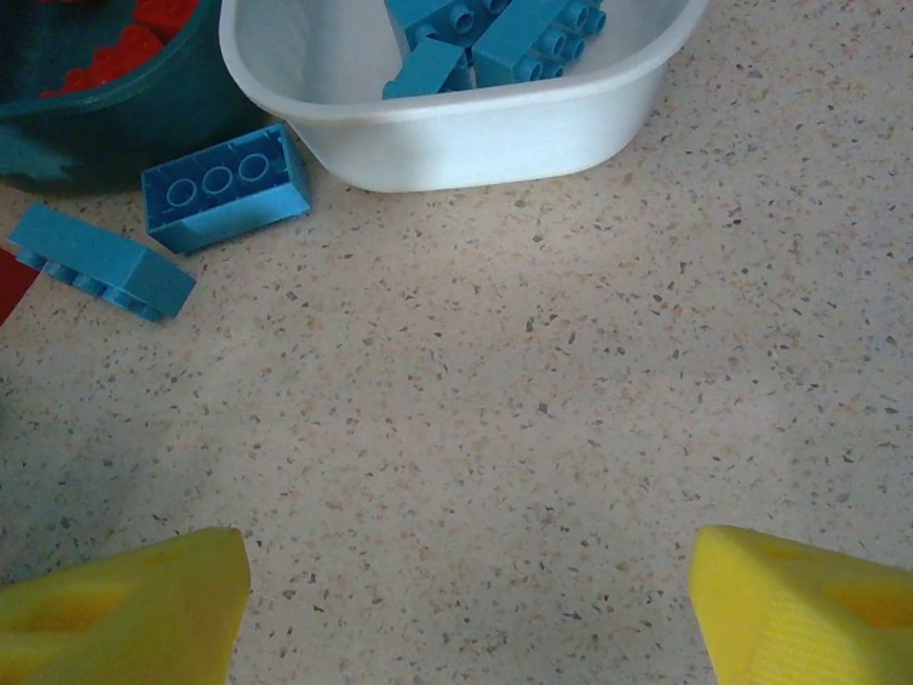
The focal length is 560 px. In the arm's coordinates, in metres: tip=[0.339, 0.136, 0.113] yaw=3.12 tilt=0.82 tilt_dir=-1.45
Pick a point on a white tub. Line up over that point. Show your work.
White tub: pixel (428, 136)
Where the gripper would land: (511, 553)
Error right in the image ~ -0.019 m
Error up in the image ~ 0.131 m
Image right, in the arm's axes = (cos(yaw), sin(yaw)) = (cos(3.12), sin(3.12)) = (-1.000, 0.022)
Image up, in the arm's axes = (-sin(yaw), cos(yaw)) = (-0.022, -1.000)
Move = error right * image right + error up * image up = -0.019 * (-1.000, 0.022) + 0.131 * (-0.022, -1.000) = (0.016, -0.131) m
New position = tip + move = (0.339, 0.136) + (0.016, -0.131) = (0.355, 0.005) m
Distance to move = sqrt(0.016**2 + (-0.131)**2) = 0.132 m
Lined up before moving (within 0.02 m)? 0.132 >= 0.02, so no
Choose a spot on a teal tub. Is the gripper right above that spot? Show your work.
Teal tub: pixel (114, 136)
Where the gripper would land: (511, 553)
Error right in the image ~ -0.143 m
Error up in the image ~ 0.152 m
Image right, in the arm's axes = (cos(yaw), sin(yaw)) = (cos(3.12), sin(3.12)) = (-1.000, 0.022)
Image up, in the arm's axes = (-sin(yaw), cos(yaw)) = (-0.022, -1.000)
Move = error right * image right + error up * image up = -0.143 * (-1.000, 0.022) + 0.152 * (-0.022, -1.000) = (0.140, -0.155) m
New position = tip + move = (0.339, 0.136) + (0.140, -0.155) = (0.479, -0.019) m
Distance to move = sqrt(0.140**2 + (-0.155)**2) = 0.209 m
Lined up (within 0.02 m)? 0.209 >= 0.02, so no
